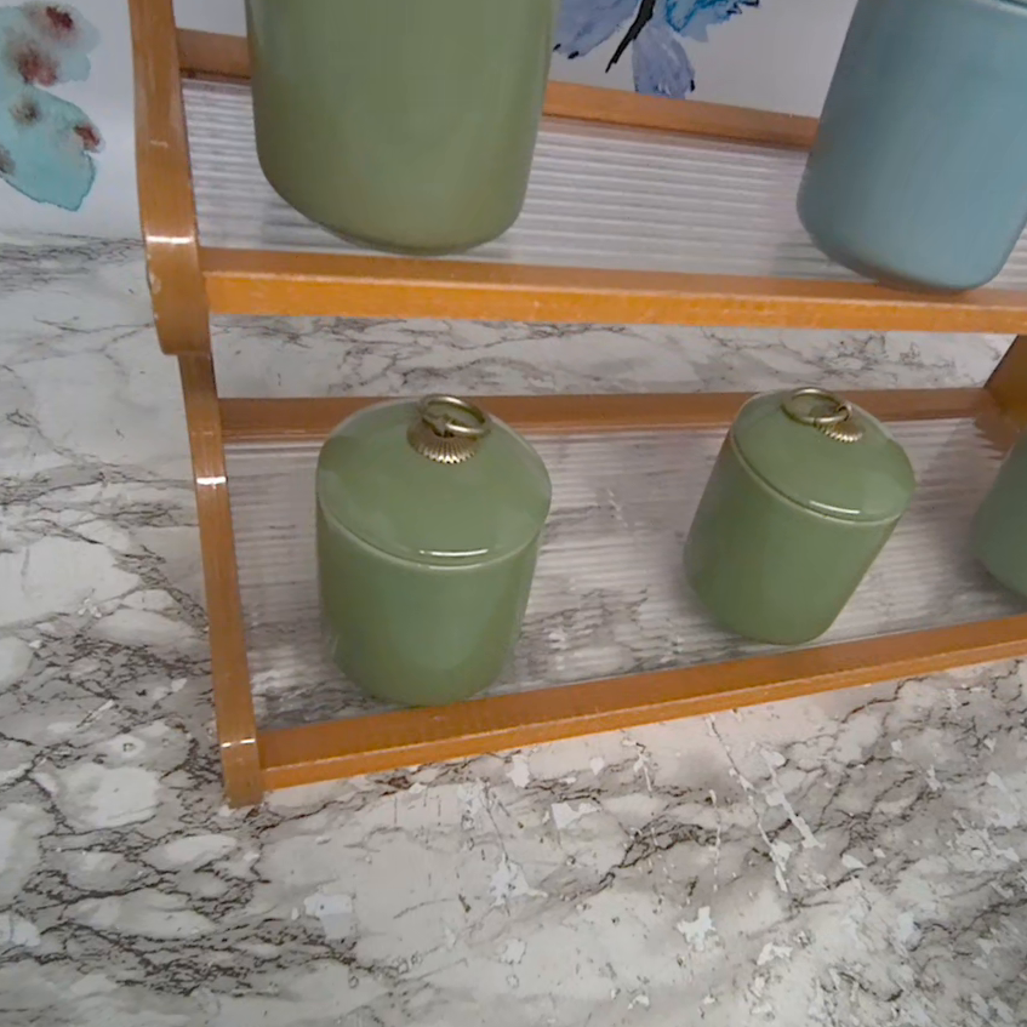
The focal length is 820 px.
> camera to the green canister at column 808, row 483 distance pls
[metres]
Around 0.299 metres
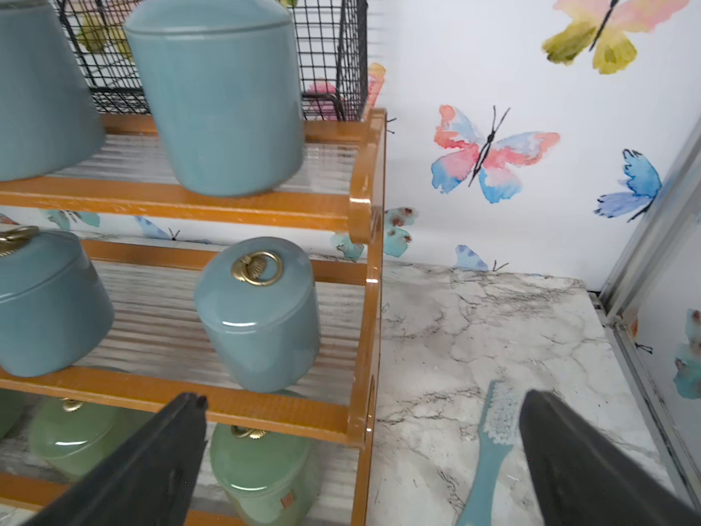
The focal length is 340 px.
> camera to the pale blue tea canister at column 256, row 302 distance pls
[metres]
Around 0.195 metres
